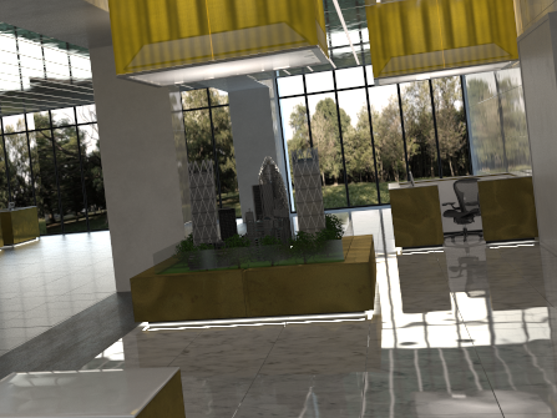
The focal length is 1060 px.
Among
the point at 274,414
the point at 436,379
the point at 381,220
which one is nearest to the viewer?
the point at 274,414

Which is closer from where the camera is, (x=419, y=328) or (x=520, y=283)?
(x=419, y=328)

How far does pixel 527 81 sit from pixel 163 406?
64.5ft

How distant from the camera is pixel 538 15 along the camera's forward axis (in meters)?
24.3

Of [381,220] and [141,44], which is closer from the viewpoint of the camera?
[141,44]

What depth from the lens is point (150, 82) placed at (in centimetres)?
1953

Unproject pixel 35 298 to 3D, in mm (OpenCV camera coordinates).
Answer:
(-5161, 2017, 23480)

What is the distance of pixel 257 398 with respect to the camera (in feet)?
40.1

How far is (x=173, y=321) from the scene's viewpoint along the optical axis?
1830 centimetres

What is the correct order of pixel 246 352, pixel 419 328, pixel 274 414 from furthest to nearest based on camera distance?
1. pixel 419 328
2. pixel 246 352
3. pixel 274 414

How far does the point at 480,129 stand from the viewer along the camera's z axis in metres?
42.1

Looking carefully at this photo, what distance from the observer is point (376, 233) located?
33796mm

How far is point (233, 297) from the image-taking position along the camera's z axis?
1782 cm

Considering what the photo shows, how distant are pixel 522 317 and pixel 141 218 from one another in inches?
359

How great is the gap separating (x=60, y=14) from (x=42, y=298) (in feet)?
25.6

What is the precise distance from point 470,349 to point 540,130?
435 inches

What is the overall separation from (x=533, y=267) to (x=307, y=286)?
6311 mm

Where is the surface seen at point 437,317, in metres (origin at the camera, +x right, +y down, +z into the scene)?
(2.15, 1.57, 17.20)

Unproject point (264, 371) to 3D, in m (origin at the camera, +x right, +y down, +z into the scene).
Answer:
(-0.19, 1.97, 13.74)

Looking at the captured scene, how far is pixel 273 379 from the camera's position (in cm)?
1319

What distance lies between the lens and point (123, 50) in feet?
57.1

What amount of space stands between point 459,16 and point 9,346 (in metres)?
15.0

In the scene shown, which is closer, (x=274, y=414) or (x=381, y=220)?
(x=274, y=414)
